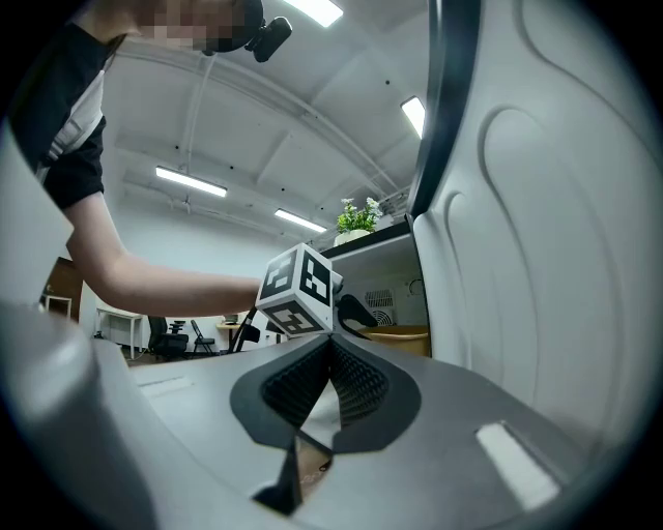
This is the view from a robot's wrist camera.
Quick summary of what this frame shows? A fisheye view over dark gripper jaws shows a person's outstretched arm near a cube with black-and-white square markers, in a room with chairs and a potted plant.
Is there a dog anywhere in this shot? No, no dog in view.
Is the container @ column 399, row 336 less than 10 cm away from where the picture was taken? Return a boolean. false
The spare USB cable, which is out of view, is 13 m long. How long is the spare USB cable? The spare USB cable is 13 m long.
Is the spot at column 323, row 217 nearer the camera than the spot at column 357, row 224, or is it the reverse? the spot at column 357, row 224
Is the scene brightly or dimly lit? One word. Brightly
